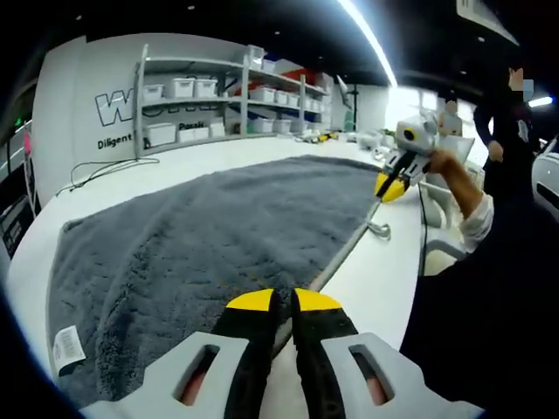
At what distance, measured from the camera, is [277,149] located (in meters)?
0.773

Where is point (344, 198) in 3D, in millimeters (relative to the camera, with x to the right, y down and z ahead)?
(95, -15, 276)

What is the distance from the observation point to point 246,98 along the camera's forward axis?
92.01 inches

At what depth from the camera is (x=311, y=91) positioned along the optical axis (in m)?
3.798

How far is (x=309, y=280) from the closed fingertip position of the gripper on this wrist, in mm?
23

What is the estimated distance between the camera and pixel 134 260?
12.3 cm

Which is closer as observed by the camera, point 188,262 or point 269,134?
point 188,262

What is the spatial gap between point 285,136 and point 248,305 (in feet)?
4.770

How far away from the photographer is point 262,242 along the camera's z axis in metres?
0.172

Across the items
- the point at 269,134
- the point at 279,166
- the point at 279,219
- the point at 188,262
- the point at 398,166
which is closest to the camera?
the point at 188,262

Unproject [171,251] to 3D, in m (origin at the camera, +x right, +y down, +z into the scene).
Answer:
(-0.102, 0.040, 0.144)

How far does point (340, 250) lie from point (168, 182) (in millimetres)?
374

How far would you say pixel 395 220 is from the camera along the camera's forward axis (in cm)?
22.9

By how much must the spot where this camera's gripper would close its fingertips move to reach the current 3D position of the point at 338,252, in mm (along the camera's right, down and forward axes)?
(53, -10, 36)

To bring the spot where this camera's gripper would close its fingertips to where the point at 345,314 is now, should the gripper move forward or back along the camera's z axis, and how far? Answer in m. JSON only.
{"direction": "back", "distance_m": 0.051}

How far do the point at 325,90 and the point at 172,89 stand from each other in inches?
155.81

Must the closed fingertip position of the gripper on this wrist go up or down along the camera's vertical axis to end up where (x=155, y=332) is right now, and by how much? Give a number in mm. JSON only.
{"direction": "down", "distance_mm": 25}

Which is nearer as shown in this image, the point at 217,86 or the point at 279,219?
the point at 279,219

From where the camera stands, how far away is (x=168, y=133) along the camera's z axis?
1.891 metres

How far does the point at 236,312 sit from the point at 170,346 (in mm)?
50

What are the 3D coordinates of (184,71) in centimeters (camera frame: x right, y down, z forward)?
(-142.8, -198.8, 184.9)

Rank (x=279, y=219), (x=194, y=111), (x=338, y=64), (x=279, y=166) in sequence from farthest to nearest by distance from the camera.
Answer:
(x=338, y=64)
(x=194, y=111)
(x=279, y=166)
(x=279, y=219)

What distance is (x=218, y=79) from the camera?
2.429 metres

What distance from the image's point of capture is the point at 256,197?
269 mm

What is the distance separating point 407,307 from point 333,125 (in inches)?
225.87

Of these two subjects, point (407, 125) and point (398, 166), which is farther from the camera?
point (398, 166)

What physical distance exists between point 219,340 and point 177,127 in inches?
116.78
